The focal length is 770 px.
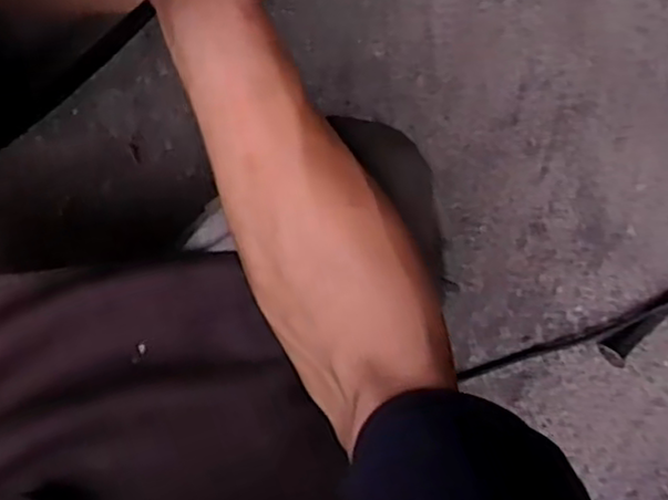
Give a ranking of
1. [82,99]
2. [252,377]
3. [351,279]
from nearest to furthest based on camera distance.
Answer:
[351,279]
[252,377]
[82,99]

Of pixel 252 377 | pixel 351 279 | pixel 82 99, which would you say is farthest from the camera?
pixel 82 99

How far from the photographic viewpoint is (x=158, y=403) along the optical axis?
16.90 inches

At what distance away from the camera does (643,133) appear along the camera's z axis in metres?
0.886

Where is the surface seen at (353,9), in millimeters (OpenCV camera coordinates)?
(21, -261, 820)

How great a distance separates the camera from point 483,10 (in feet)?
2.789

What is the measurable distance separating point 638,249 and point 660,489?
0.873 feet

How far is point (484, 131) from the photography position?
0.864 metres

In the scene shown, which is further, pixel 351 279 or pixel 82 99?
pixel 82 99

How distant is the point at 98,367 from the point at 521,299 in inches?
21.58

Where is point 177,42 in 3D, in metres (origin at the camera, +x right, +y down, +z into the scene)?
(-0.087, -0.115, 0.413)

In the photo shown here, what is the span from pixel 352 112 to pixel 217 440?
471 mm

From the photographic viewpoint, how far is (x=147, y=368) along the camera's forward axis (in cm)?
44.3

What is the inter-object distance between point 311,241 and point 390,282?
4.4 cm

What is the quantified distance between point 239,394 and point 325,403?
50 millimetres

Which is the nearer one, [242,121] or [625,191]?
[242,121]

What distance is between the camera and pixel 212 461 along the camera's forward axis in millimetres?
441

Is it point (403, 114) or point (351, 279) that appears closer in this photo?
point (351, 279)

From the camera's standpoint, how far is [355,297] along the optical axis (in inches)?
15.31

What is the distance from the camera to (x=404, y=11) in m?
0.831

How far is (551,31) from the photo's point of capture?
33.75 inches

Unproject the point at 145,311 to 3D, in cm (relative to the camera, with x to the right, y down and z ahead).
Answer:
(-11.2, 3.6, 45.2)
